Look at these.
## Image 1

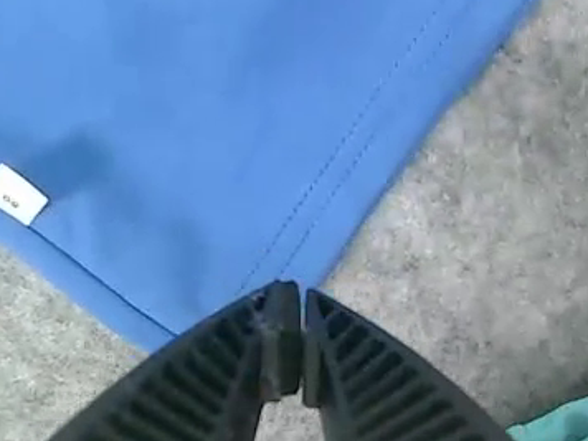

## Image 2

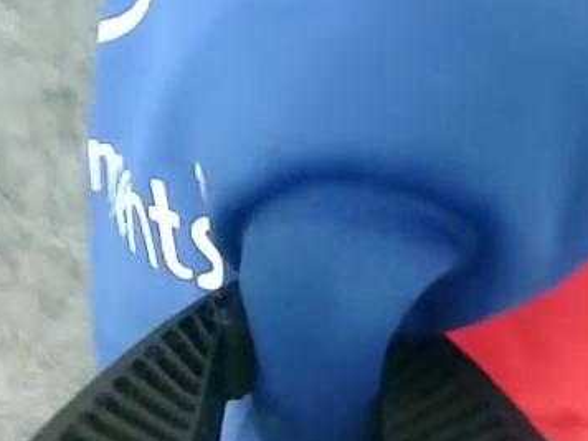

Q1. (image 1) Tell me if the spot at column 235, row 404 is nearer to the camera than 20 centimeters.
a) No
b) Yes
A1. b) Yes

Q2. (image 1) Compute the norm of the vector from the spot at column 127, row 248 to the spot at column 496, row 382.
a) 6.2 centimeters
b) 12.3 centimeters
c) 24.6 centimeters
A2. b) 12.3 centimeters

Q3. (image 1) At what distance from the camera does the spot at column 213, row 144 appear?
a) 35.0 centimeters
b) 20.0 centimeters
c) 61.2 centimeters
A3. b) 20.0 centimeters

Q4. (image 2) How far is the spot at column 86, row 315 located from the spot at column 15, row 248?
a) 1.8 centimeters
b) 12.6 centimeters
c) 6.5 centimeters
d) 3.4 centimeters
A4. d) 3.4 centimeters

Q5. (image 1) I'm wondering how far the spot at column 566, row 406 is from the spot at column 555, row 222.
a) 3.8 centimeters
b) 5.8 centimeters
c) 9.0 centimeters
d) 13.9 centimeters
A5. b) 5.8 centimeters

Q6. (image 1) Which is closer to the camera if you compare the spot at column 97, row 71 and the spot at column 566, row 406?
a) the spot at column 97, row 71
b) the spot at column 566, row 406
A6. a) the spot at column 97, row 71

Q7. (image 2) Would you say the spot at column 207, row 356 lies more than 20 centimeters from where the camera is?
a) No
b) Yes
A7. a) No

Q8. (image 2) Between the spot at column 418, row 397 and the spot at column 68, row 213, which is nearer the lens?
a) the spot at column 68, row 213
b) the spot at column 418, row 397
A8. b) the spot at column 418, row 397

